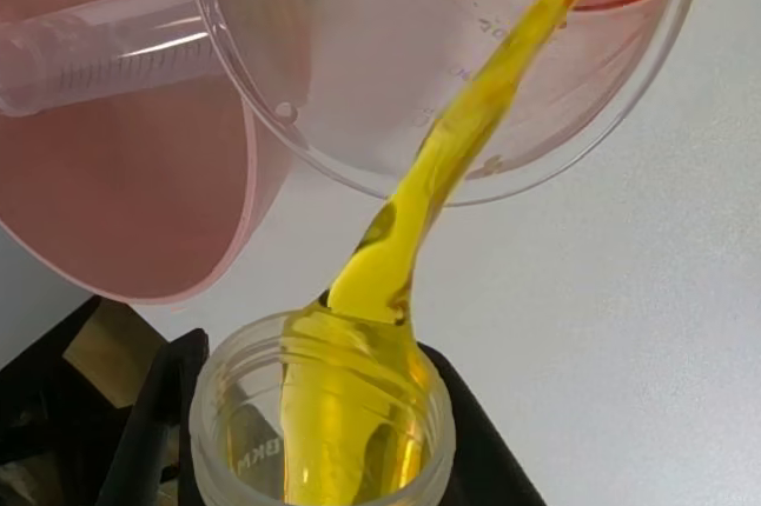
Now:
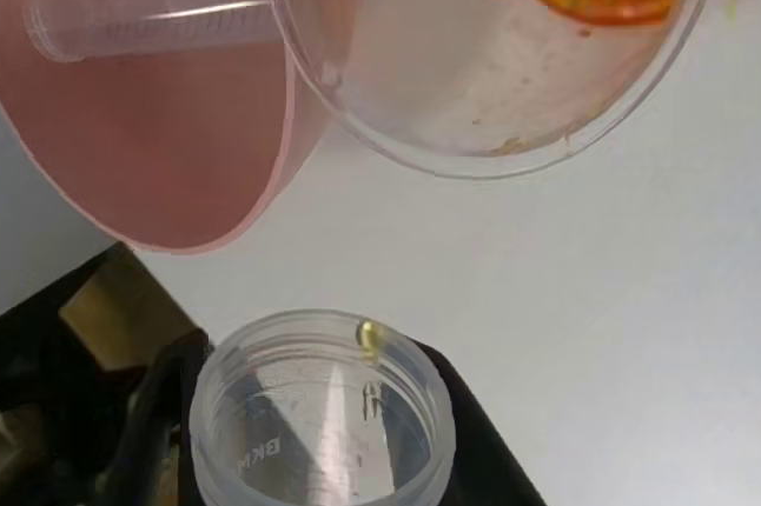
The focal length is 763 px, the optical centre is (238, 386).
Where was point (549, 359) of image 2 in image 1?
[561, 371]
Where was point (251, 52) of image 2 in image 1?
[207, 88]
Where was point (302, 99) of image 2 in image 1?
[262, 136]
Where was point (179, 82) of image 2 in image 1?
[141, 124]
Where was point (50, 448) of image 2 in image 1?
[66, 495]
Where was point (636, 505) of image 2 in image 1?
out of view
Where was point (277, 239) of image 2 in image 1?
[262, 272]
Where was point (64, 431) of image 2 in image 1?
[79, 475]
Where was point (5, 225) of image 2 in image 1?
out of view
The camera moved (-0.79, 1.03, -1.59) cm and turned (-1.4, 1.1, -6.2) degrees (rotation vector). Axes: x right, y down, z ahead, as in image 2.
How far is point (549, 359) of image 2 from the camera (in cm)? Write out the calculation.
In image 1: (561, 371)
Lens distortion: small
Corrected for the turn = (561, 371) rotated by (1.4, -1.1, 6.2) degrees = (545, 386)
Parallax in y = 386 - 359 = 27 px
Pixels from centre = 386 - 386 = 0 px
Depth = (focal length × move down - pixels from centre × move ahead) / parallax = (763 × 1.03 - 0 × (-1.59)) / 27 = (785.89 - 0) / 27 = 785.89 / 27 = 29.1 cm
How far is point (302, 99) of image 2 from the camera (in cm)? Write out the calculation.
In image 1: (262, 136)
Lens distortion: small
Corrected for the turn = (262, 136) rotated by (1.4, -1.1, 6.2) degrees = (276, 119)
Parallax in x = 276 - 302 = -26 px
Pixels from centre = 276 - 238 = 38 px
Depth = (focal length × move right - pixels from centre × move ahead) / parallax = (763 × (-0.79) - 38 × (-1.59)) / (-26) = (-602.77 - (-60.42)) / (-26) = -542.35 / (-26) = 20.9 cm
